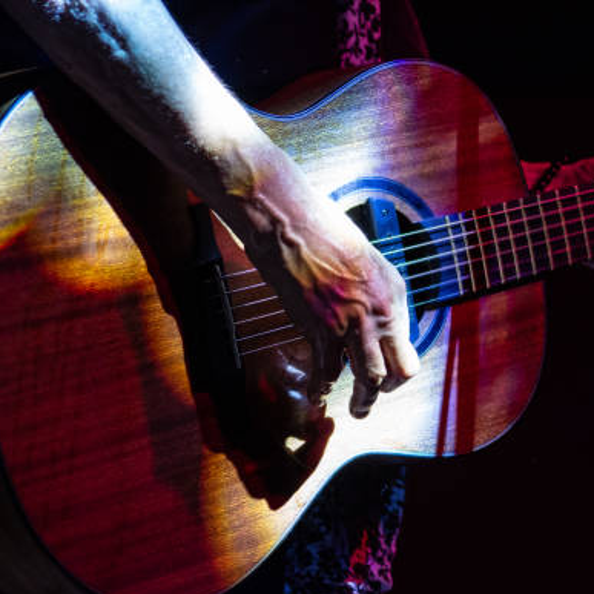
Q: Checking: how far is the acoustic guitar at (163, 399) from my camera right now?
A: Around 0.671 meters.
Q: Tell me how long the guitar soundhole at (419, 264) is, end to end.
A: It comes to about 0.096 meters.
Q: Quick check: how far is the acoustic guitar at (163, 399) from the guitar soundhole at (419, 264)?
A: About 0.261 meters, straight-line.
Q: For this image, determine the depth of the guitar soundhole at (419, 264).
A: About 0.785 meters.
